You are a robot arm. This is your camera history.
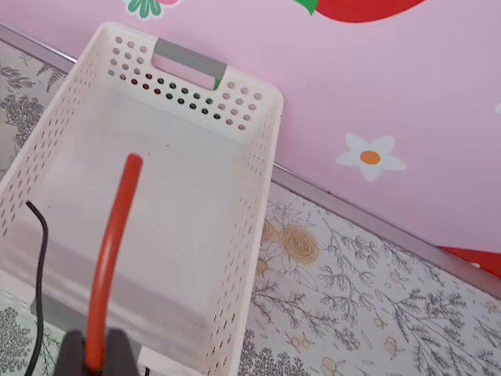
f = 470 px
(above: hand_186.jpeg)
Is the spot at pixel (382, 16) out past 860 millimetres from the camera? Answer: No.
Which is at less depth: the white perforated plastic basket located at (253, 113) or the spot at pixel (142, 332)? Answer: The spot at pixel (142, 332).
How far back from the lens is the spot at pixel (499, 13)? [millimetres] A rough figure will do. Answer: Roughly 426 millimetres.
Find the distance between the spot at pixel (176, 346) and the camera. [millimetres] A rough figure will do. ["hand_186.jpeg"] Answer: Roughly 424 millimetres.
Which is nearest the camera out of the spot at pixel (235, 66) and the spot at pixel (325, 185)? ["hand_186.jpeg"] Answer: The spot at pixel (235, 66).
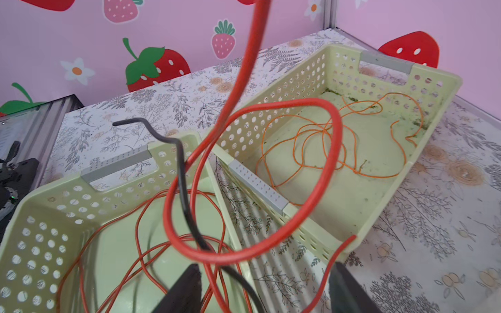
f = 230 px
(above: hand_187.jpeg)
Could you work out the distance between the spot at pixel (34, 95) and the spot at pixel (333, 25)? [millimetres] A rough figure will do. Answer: Roughly 798 millimetres.
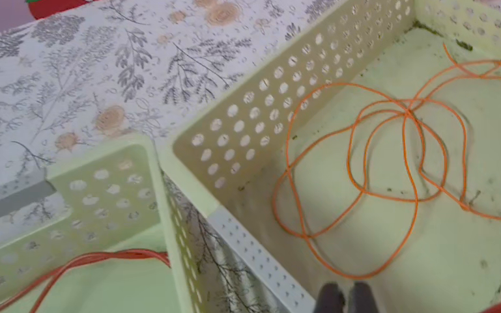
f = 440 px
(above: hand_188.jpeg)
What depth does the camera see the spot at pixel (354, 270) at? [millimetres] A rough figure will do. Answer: Roughly 304 millimetres.
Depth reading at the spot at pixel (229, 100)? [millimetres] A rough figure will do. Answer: Roughly 312 millimetres.
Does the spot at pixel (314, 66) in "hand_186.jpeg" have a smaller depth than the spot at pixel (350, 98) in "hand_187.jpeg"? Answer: No.
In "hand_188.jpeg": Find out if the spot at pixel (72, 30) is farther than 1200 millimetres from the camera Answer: No.
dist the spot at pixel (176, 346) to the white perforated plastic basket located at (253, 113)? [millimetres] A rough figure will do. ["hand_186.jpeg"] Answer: Roughly 238 millimetres.
